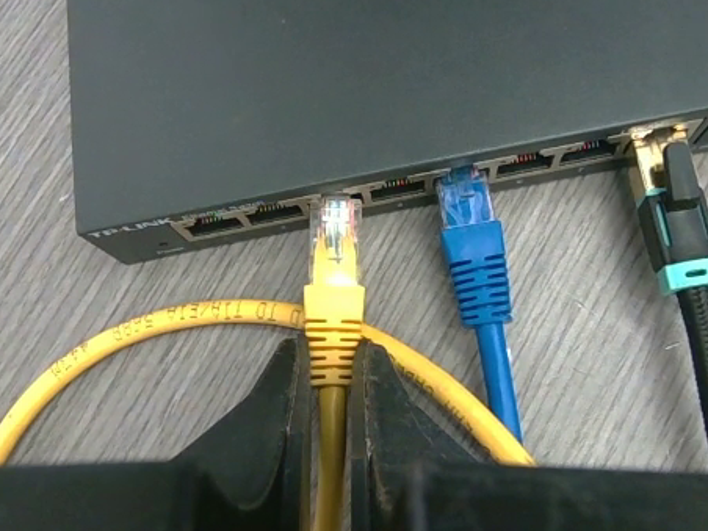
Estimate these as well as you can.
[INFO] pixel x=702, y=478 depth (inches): 1.3
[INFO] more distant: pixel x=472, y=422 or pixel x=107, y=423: pixel x=107, y=423
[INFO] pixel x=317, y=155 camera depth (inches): 5.8
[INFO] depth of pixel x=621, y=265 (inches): 6.2
